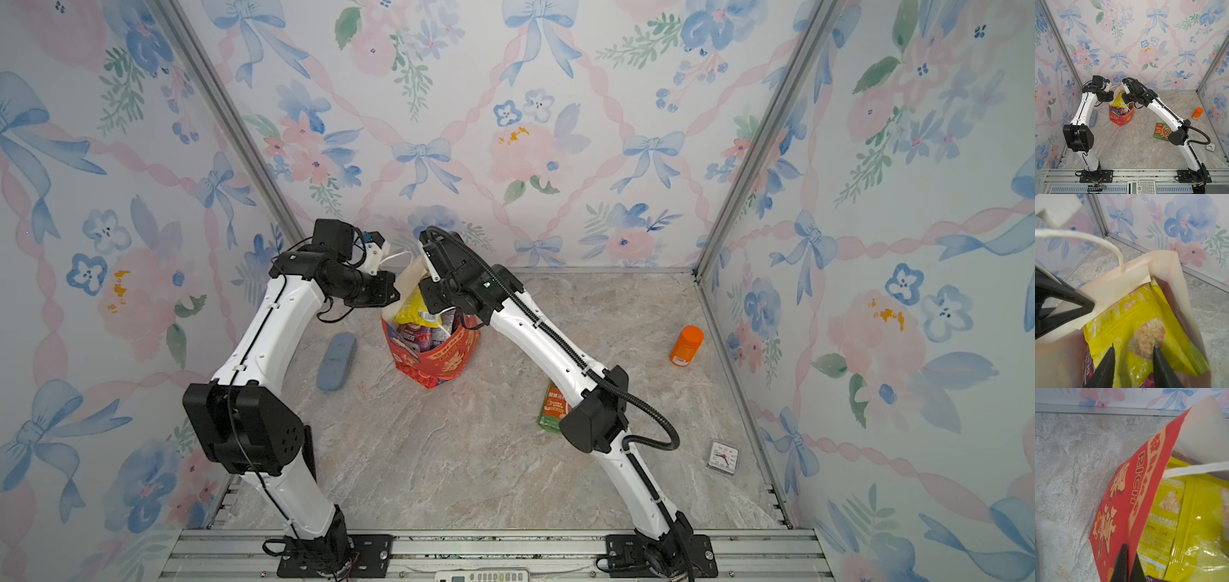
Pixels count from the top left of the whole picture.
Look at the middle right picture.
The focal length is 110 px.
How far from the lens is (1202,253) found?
367 mm

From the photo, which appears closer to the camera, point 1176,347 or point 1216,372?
point 1176,347

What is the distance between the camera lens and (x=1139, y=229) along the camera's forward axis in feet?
1.496

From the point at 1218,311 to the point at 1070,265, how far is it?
2.109ft

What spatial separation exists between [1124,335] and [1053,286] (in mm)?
87

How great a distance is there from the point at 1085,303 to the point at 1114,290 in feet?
0.129

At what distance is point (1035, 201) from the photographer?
7.3cm

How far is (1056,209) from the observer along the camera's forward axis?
0.265 feet

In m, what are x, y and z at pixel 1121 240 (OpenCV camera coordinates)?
(-0.053, -0.240, 0.551)

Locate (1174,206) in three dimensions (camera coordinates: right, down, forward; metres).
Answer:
(0.124, -0.232, 0.315)

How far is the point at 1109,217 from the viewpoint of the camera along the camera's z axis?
52.1 centimetres

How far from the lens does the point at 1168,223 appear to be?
0.363 metres

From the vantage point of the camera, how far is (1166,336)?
108 mm

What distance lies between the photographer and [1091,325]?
0.166 m

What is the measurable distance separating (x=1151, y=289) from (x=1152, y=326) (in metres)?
0.055

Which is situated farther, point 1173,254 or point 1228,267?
point 1228,267

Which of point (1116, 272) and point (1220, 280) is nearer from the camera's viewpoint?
point (1116, 272)
